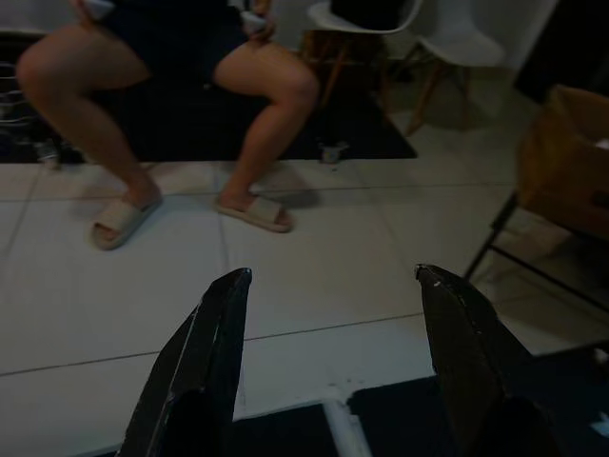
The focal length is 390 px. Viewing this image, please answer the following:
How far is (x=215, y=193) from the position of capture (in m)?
1.215

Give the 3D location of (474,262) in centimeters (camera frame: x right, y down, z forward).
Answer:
(45.4, 10.4, 103.3)

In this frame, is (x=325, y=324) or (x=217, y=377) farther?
(x=325, y=324)

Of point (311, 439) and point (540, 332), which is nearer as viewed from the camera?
point (311, 439)

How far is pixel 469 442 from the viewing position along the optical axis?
0.075 metres

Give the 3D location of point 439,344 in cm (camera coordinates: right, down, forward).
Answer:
(3.2, 2.9, 9.3)

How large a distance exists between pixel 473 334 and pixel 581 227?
88.5cm

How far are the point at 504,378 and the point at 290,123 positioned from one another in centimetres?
95.0

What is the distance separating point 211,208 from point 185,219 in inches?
3.46

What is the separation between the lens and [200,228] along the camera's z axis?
110.3 centimetres

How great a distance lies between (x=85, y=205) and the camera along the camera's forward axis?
110.4 cm

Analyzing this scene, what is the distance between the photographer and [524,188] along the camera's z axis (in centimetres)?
83.2

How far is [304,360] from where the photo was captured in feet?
2.837

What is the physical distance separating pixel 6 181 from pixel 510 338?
54.75 inches

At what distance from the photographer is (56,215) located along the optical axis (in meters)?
1.056

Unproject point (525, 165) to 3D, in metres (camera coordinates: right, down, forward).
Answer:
(0.503, -0.132, 0.877)

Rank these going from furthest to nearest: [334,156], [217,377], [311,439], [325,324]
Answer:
[334,156], [325,324], [311,439], [217,377]

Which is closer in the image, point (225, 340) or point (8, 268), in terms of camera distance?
point (225, 340)

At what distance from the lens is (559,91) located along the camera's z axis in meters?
0.867

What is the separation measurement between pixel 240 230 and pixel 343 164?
51.6cm

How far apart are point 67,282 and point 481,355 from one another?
104.4 cm

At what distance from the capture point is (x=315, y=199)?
127.0cm

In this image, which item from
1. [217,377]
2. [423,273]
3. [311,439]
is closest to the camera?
[217,377]
